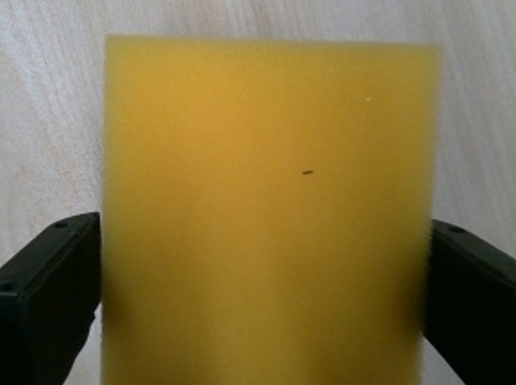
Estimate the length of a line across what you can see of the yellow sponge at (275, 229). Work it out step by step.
Physical size ~ 6.2 cm
Edges: (103, 227), (426, 232)
Size in the image = sqrt((426 - 103)**2 + (232 - 227)**2) = 323 px
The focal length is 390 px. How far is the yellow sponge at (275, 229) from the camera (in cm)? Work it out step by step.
Distance from the camera = focal length * physical size / size in the image = 390 * 6.2 / 323 = 7.5 cm
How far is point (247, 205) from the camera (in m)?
0.070
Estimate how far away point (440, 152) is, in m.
0.113
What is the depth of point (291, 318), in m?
0.072
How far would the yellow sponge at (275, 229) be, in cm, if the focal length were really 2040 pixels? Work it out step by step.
Distance from the camera = focal length * physical size / size in the image = 2040 * 6.2 / 323 = 39.2 cm
